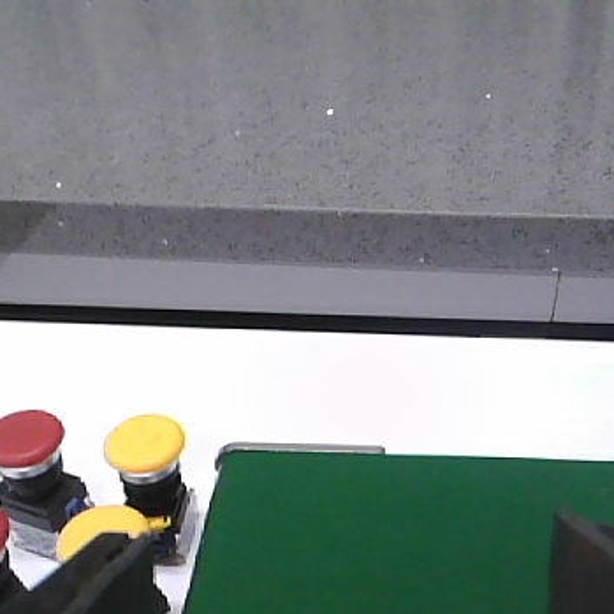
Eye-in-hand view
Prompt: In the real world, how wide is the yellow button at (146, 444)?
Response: approximately 1.4 inches

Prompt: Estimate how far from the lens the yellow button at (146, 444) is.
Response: approximately 16.2 inches

